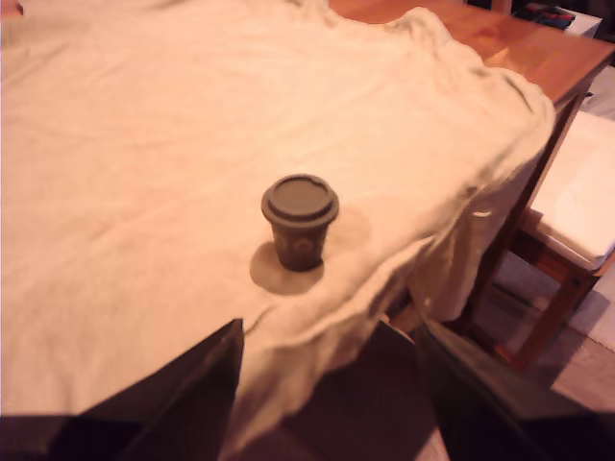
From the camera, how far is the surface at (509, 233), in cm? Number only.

69.0

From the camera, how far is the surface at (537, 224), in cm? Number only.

66.6

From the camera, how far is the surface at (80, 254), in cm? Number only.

21.8

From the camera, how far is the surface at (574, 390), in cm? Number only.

98.4

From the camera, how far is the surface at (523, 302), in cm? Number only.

120.5

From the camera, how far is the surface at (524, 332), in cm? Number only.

113.1

